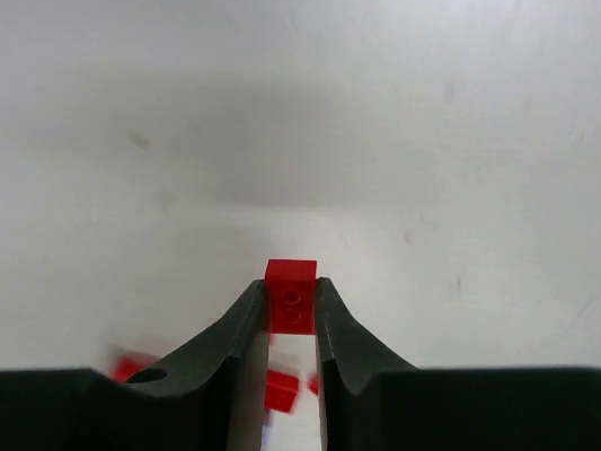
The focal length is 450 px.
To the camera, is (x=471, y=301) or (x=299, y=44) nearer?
(x=299, y=44)

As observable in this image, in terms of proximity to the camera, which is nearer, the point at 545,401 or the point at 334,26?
the point at 545,401

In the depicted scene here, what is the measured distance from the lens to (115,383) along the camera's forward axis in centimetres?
3.7

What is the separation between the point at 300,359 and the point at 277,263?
0.089 meters

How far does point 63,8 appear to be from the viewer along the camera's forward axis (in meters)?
0.168

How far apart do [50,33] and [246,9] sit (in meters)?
0.076

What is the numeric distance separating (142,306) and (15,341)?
2.84 inches

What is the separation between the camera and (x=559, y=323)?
0.211 m

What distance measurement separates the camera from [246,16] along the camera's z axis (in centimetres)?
16.7

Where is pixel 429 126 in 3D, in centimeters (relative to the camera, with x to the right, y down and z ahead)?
(5.2, -4.0, 17.9)

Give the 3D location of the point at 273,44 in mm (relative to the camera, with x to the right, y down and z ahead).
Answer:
(-10, -69, 170)

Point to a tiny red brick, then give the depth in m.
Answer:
(291,277), 0.143 m

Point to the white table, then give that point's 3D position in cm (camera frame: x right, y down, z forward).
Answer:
(453, 93), at (6.0, -5.2, 17.4)

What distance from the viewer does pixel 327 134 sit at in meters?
0.182

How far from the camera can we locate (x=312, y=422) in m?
0.239

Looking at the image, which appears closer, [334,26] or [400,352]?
[334,26]

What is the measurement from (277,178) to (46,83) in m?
0.099

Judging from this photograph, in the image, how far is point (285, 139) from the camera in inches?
7.22

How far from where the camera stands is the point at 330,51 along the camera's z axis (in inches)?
6.71
